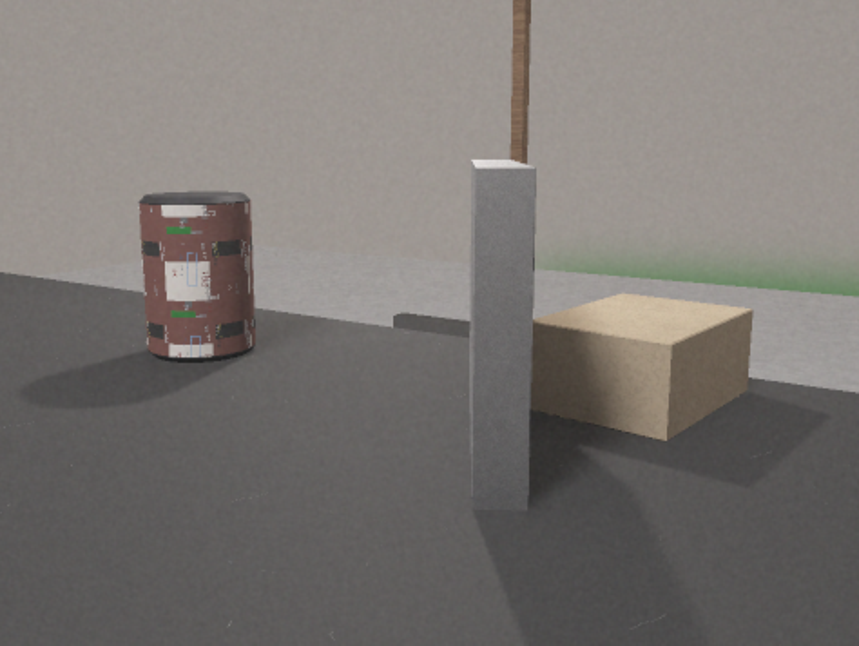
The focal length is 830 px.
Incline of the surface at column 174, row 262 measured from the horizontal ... 90 deg
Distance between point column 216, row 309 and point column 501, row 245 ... 29.0 cm
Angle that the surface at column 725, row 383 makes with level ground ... 90 deg
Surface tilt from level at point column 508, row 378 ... 90 deg
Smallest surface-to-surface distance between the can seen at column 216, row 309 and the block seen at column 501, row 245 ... 16.6 cm
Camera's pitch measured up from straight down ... 78 deg
